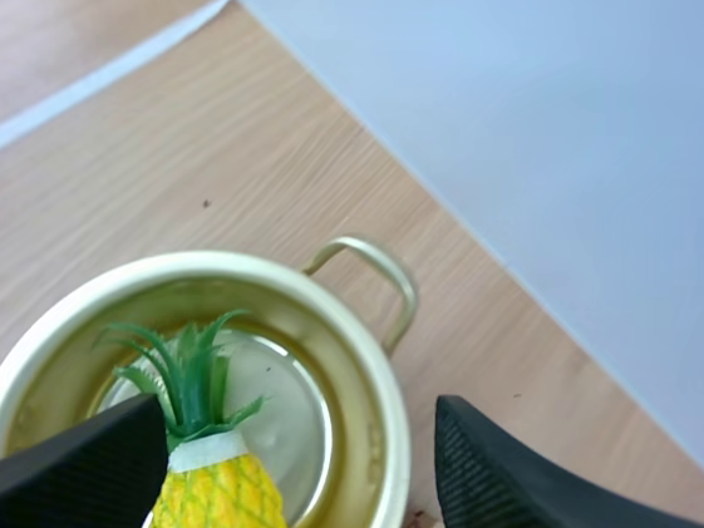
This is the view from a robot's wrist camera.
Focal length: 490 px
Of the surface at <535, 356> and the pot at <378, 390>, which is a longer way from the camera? surface at <535, 356>
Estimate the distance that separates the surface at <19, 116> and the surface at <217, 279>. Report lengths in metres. 0.184
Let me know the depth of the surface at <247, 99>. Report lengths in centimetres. 32.3
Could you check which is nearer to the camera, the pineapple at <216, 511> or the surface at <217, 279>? pineapple at <216, 511>
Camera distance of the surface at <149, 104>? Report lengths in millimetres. 307
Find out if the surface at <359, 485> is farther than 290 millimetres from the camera No.
